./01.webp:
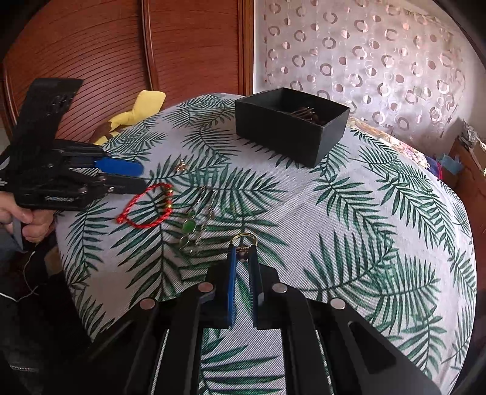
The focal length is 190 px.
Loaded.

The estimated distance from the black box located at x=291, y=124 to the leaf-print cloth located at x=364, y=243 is 14.6 centimetres.
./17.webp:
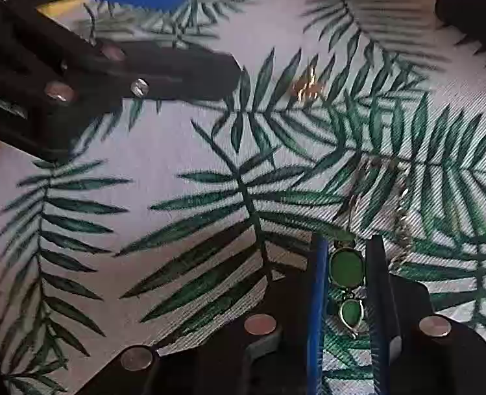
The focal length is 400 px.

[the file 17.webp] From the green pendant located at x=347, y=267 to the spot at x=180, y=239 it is 6.7 centimetres.
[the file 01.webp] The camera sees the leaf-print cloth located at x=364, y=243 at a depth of 14.2 centimetres.
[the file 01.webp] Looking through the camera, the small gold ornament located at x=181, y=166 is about 22.2 centimetres away.
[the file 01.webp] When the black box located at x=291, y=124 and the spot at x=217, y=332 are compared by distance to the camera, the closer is the spot at x=217, y=332.
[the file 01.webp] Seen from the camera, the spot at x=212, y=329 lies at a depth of 10.4 centimetres.
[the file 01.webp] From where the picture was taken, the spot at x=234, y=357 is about 9.1 centimetres away.
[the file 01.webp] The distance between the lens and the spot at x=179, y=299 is 7.1 centimetres.
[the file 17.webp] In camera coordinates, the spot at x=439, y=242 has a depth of 13.0 centimetres.
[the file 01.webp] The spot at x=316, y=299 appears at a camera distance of 11.5 centimetres.
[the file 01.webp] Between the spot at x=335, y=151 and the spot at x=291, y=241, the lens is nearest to the spot at x=291, y=241.
